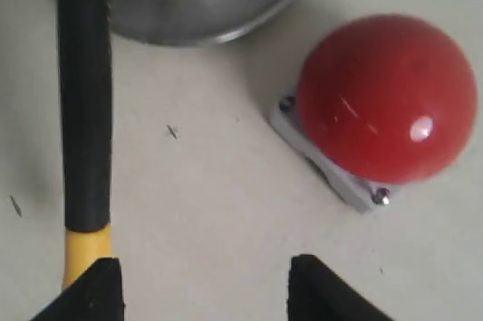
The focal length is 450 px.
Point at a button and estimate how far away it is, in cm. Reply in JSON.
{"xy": [387, 99], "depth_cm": 21.1}
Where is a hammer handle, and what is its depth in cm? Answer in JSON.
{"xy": [85, 100], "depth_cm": 18.2}
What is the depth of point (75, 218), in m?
0.192
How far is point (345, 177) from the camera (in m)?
0.244
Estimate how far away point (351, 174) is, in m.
0.242
